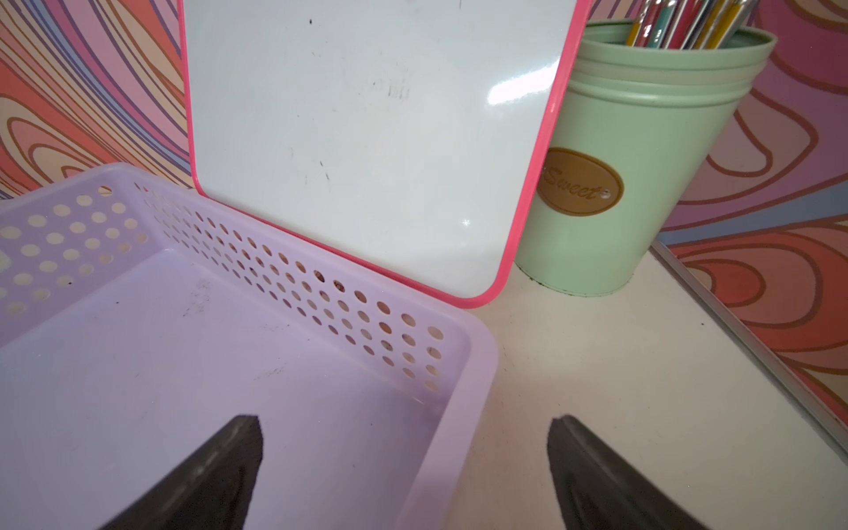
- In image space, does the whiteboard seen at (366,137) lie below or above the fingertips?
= above
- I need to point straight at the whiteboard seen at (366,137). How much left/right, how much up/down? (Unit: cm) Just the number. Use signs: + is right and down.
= [-2.8, -7.1]
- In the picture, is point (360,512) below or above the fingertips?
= below
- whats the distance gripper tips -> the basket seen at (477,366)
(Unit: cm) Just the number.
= 3.8
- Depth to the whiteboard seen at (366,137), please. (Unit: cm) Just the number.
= 18.1
